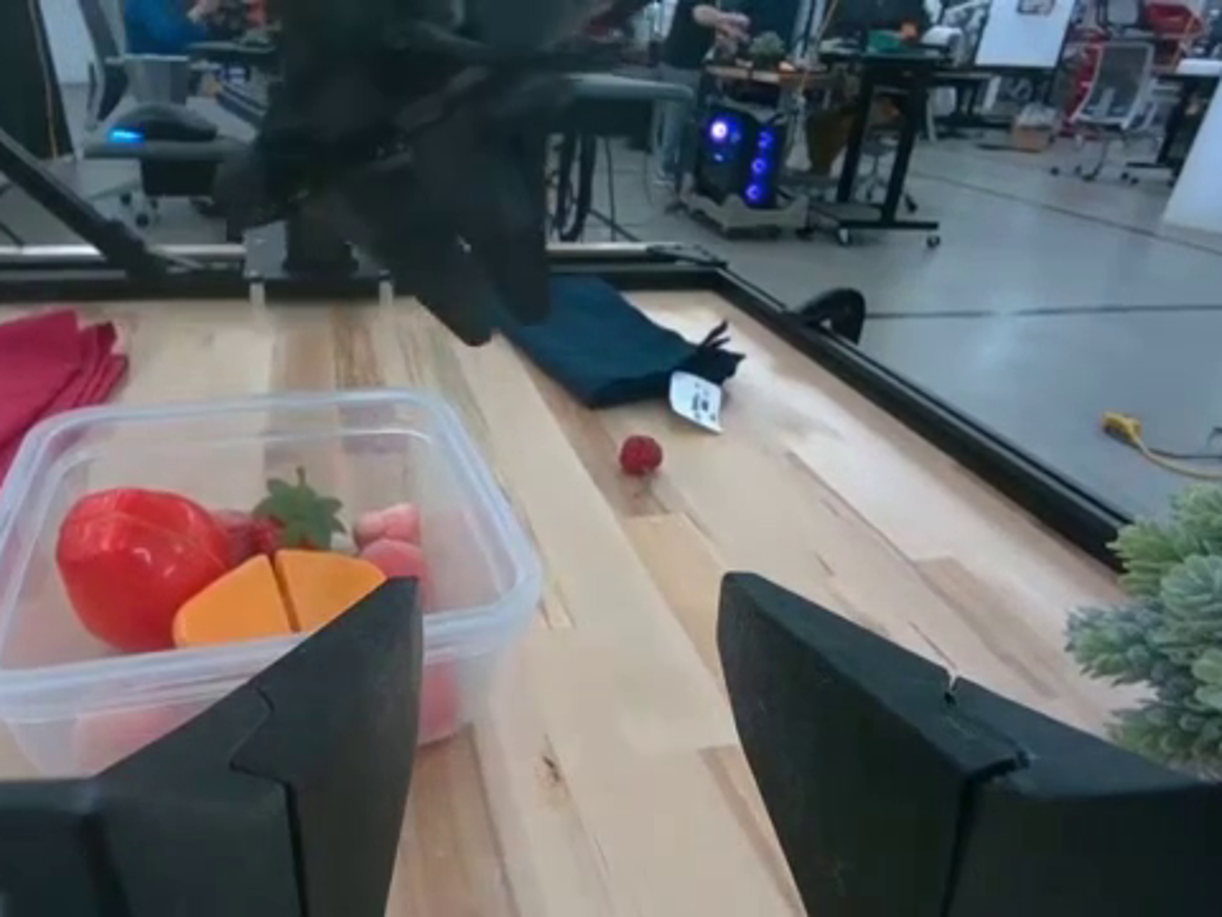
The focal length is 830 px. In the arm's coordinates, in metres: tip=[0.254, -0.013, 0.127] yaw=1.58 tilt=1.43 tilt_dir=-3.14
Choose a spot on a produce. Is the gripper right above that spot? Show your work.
Produce: pixel (141, 561)
Going straight down, the gripper lands: below the image
Gap right in the image ~ -0.126 m
Gap up in the image ~ 0.148 m
Image right, in the arm's axes = (cos(yaw), sin(yaw)) = (cos(1.58), sin(1.58)) = (-0.009, 1.000)
Image up, in the arm's axes = (-sin(yaw), cos(yaw)) = (-1.000, -0.009)
Move = gap right * image right + gap up * image up = -0.126 * (-0.009, 1.000) + 0.148 * (-1.000, -0.009) = (-0.147, -0.127) m
Target = tip + move = (0.254, -0.013) + (-0.147, -0.127) = (0.107, -0.140) m
Distance to move = sqrt((-0.147)**2 + (-0.127)**2) = 0.194 m
Lined up (within 0.02 m)? 0.194 >= 0.02, so no
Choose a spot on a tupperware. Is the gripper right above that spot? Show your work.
Tupperware: pixel (439, 485)
Going straight down, the gripper lands: below the image
Gap right in the image ~ -0.025 m
Gap up in the image ~ 0.208 m
Image right, in the arm's axes = (cos(yaw), sin(yaw)) = (cos(1.58), sin(1.58)) = (-0.009, 1.000)
Image up, in the arm's axes = (-sin(yaw), cos(yaw)) = (-1.000, -0.009)
Move = gap right * image right + gap up * image up = -0.025 * (-0.009, 1.000) + 0.208 * (-1.000, -0.009) = (-0.208, -0.027) m
Target = tip + move = (0.254, -0.013) + (-0.208, -0.027) = (0.046, -0.040) m
Distance to move = sqrt((-0.208)**2 + (-0.027)**2) = 0.210 m
Lined up (within 0.02 m)? 0.210 >= 0.02, so no
